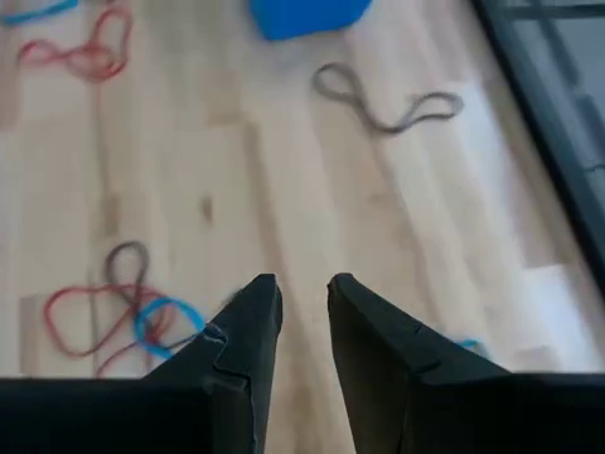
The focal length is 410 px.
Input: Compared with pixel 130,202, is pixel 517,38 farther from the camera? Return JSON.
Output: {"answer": true}
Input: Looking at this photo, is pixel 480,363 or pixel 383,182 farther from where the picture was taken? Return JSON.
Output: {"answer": "pixel 383,182"}
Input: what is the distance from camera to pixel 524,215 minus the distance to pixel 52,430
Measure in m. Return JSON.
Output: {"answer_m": 0.303}
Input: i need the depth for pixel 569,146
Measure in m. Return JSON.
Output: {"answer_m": 0.343}
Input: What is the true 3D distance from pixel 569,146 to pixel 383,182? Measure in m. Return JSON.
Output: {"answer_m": 0.154}
